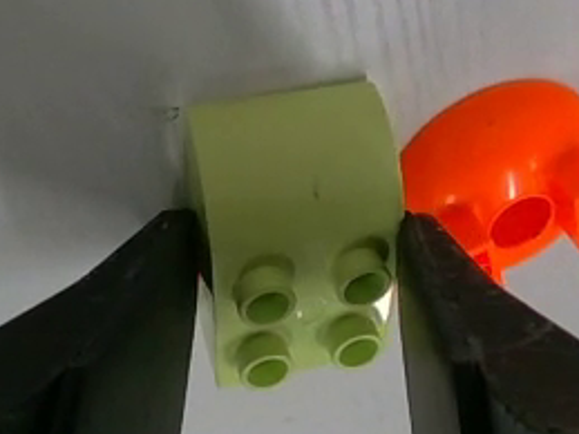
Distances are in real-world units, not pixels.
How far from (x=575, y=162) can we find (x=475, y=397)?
0.095 metres

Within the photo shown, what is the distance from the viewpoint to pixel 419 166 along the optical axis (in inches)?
6.19

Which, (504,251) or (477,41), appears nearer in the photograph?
(477,41)

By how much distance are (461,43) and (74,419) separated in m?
0.094

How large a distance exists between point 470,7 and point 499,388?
0.270ft

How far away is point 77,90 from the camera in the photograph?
0.129m

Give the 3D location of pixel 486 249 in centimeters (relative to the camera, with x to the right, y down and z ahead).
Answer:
(3.6, 0.6, 16.1)

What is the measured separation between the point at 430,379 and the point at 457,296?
0.011m

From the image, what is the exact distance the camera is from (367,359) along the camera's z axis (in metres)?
0.155

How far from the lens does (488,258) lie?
163 mm

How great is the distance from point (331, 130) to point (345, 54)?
1.3 centimetres

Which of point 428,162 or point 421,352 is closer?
point 421,352

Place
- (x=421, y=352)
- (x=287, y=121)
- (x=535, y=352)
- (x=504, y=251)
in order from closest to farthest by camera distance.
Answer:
(x=535, y=352) < (x=421, y=352) < (x=287, y=121) < (x=504, y=251)

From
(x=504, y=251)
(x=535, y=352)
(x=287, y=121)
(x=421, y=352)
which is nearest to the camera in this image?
(x=535, y=352)

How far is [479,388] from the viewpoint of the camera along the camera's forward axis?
0.250ft

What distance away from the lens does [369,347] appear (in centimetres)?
15.5

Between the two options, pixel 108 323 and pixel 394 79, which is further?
pixel 394 79

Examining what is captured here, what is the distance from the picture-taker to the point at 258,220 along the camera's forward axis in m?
0.136

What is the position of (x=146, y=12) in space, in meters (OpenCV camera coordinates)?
(-0.020, -0.029, 0.124)

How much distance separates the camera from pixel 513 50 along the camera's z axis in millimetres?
149

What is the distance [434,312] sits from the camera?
0.099 metres

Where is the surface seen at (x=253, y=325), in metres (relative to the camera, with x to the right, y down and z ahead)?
(-0.005, 0.017, 0.140)

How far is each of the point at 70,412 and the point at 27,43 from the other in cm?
6.2
